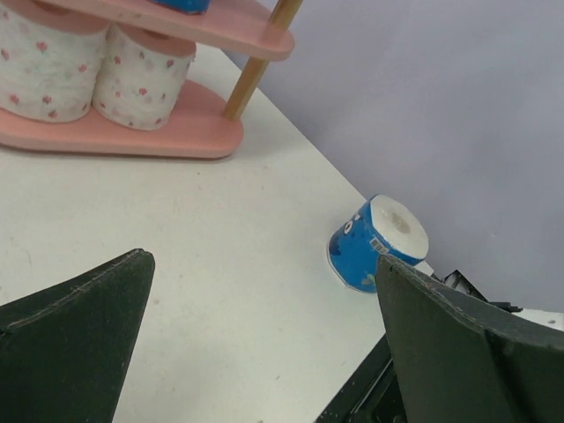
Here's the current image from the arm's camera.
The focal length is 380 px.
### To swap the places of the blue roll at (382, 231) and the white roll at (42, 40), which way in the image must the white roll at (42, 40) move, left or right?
right

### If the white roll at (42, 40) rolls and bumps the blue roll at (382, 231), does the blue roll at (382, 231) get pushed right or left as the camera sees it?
right

